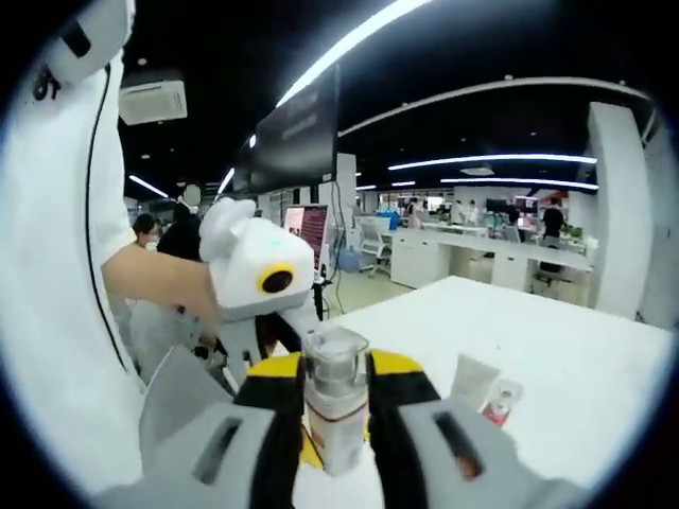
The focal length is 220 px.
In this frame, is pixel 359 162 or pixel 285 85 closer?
pixel 285 85

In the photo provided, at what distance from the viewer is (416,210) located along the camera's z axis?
4.621 metres

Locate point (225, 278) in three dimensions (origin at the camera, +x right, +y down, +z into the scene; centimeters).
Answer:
(-7.2, 1.6, 13.0)

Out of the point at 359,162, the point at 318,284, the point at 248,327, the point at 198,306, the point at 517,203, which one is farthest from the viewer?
the point at 359,162

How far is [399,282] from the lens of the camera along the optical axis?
310.5 cm

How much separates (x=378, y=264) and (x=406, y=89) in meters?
2.811

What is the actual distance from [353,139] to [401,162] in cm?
145.3

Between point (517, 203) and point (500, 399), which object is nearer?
point (500, 399)

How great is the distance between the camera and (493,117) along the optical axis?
2280 millimetres

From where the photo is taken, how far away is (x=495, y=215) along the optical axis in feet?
13.047

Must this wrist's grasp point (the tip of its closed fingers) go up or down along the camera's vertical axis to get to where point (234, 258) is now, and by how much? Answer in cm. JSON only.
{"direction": "up", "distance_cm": 5.2}

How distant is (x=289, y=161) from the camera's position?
0.651 metres

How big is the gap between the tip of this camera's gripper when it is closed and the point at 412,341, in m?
0.512

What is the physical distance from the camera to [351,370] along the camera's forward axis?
0.324 ft

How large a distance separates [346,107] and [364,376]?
3604 mm

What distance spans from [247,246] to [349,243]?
3.961 m

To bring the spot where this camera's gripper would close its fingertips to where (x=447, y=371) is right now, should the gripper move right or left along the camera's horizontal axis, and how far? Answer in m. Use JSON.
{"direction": "right", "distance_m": 0.241}

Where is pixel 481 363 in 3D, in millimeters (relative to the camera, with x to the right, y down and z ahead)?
(164, 126, 193)

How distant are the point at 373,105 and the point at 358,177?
2.790 m

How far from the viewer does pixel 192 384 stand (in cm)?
23.5

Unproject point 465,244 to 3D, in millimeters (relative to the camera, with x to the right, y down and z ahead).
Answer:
(1543, -108, 2377)

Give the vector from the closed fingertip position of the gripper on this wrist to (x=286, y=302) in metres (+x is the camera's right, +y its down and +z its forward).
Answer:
(-0.050, -0.018, 0.036)

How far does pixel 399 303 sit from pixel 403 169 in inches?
200.65

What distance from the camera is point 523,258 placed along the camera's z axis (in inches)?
65.23

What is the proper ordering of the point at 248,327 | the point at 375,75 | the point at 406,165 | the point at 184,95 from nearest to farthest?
the point at 248,327 → the point at 184,95 → the point at 375,75 → the point at 406,165

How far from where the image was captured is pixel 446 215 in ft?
16.020

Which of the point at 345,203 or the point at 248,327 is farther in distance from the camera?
the point at 345,203
